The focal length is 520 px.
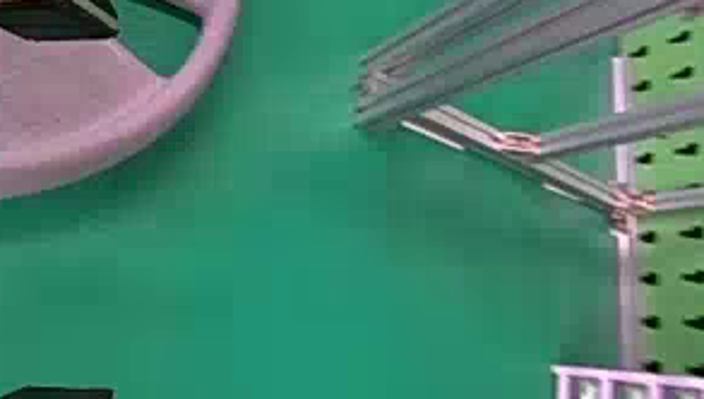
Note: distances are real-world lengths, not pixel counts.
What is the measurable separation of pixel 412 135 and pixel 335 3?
0.12 meters

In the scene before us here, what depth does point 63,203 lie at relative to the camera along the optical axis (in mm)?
275

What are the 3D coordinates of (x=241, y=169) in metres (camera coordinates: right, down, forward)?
(-0.072, -0.019, 0.339)

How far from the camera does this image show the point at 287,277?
345 mm

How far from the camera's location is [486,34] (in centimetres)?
33.8

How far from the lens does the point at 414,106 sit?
1.179 feet

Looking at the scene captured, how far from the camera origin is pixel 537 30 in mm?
276

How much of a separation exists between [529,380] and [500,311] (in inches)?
2.98

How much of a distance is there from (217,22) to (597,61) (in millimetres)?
542

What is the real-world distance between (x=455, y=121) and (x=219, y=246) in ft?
0.75

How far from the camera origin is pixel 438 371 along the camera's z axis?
1.355 ft

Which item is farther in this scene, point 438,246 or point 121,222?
point 438,246

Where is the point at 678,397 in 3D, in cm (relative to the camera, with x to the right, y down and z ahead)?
(26.8, 16.3, 41.2)

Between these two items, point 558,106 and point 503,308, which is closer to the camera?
point 503,308

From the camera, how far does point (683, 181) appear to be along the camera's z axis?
1.932 feet

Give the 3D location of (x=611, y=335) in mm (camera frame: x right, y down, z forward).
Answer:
(293, 154, 574)

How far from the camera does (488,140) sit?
0.46 metres

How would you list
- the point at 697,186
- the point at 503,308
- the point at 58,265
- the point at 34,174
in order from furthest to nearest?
1. the point at 697,186
2. the point at 503,308
3. the point at 58,265
4. the point at 34,174

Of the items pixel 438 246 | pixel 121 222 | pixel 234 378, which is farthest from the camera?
pixel 438 246

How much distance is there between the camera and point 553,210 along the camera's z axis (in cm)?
54.9

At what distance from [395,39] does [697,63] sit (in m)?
0.45

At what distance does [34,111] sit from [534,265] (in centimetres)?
43.9

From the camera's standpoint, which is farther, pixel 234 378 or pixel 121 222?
pixel 234 378
